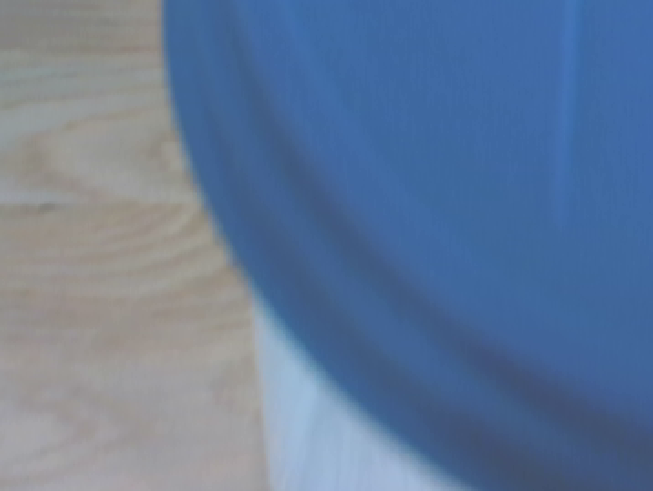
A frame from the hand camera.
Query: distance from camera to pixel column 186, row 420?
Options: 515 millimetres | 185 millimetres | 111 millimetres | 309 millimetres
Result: 309 millimetres
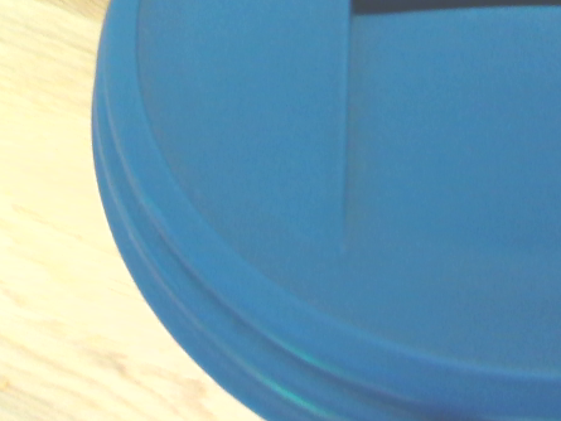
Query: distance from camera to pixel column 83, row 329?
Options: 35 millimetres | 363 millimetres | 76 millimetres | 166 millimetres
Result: 363 millimetres
